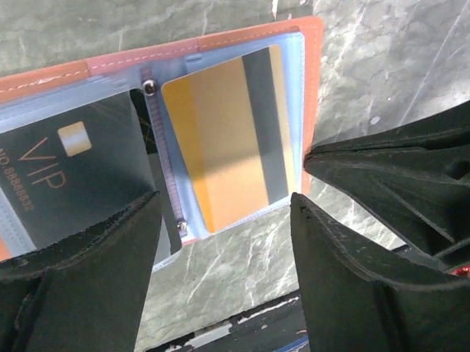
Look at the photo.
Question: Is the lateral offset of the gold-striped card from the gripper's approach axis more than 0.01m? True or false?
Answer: True

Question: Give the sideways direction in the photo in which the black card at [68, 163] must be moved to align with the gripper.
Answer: Right

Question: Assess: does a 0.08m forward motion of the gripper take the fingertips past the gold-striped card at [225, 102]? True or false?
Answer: True

